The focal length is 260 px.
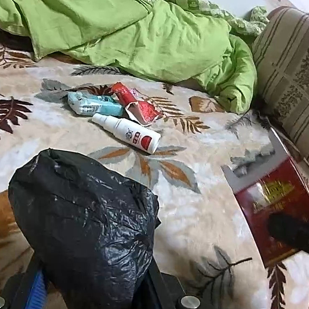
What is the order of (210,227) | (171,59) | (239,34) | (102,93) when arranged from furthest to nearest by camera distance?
(239,34), (171,59), (102,93), (210,227)

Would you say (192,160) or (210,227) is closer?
(210,227)

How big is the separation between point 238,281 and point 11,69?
477 millimetres

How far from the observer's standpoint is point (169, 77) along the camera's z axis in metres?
0.683

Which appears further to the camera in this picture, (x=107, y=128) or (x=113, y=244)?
(x=107, y=128)

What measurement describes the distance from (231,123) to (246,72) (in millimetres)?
241

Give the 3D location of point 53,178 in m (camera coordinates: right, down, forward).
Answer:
(-0.038, 0.009, 0.090)

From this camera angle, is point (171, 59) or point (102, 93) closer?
point (102, 93)

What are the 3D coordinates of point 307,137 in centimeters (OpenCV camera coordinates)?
(46.3, -6.4, 66.5)

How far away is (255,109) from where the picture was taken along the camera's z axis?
0.862m

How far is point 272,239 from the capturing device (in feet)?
0.531

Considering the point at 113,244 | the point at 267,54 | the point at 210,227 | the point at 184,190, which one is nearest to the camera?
the point at 113,244

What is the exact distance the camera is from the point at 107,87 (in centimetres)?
47.0

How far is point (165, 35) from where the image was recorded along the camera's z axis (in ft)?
2.185

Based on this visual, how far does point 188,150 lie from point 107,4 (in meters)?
0.429

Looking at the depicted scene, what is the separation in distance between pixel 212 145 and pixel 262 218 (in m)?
0.300

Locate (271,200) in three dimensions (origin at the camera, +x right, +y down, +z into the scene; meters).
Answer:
(0.085, 0.030, 0.168)

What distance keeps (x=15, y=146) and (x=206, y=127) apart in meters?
0.377

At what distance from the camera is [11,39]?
1.643ft

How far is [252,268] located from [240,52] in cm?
73.0

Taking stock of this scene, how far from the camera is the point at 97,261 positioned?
0.264ft

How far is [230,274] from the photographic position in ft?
0.745

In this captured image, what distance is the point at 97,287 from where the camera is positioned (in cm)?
7.9
